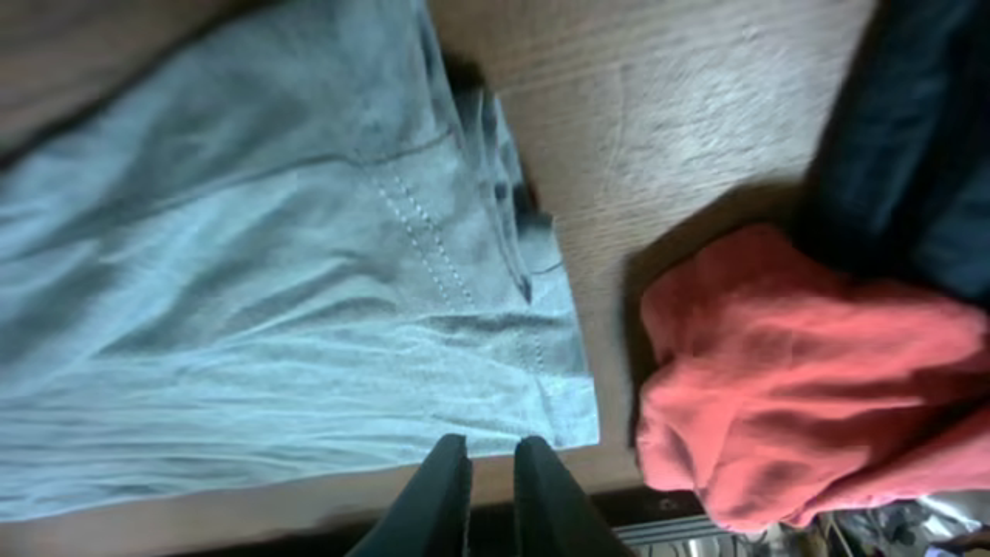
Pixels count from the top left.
Measured sideways from the fingers, the position of the cloth at <815, 393> is 100 millimetres to the right.
The approach depth from the fingertips to the cloth at <815, 393> is about 54 millimetres.
